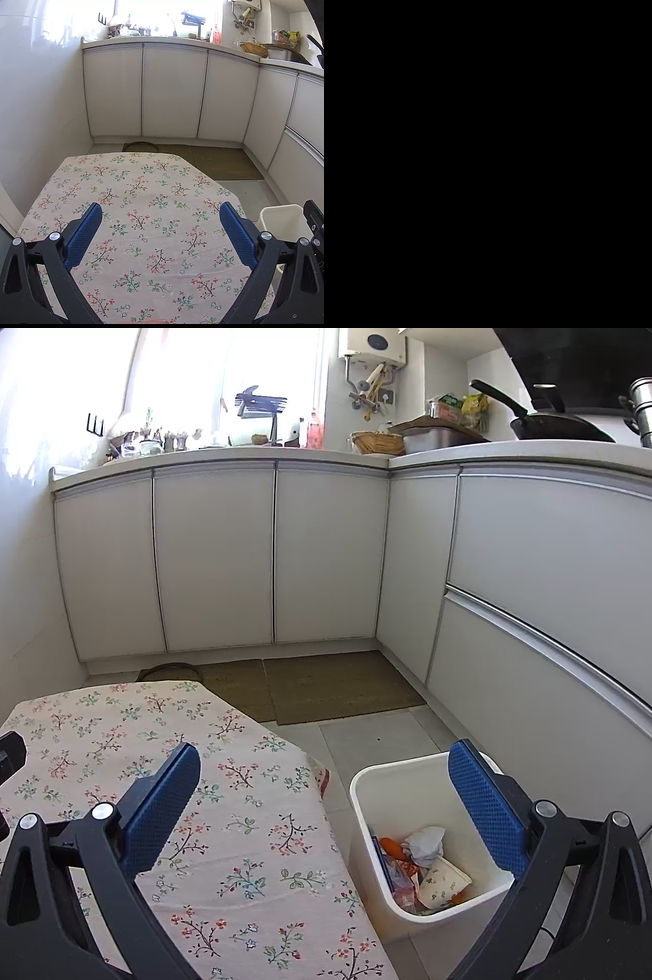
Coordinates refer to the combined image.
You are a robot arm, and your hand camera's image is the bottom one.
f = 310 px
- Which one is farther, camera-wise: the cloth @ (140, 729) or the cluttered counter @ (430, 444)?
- The cluttered counter, by depth.
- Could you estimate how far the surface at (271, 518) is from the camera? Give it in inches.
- 37.2 inches, roughly.
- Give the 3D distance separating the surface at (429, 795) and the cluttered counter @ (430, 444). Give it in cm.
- Somewhere around 92.1 centimetres.
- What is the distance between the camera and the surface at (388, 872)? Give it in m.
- Roughly 0.423 metres.
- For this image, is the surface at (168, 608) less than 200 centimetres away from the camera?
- Yes.
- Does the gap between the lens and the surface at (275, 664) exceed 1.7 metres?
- No.
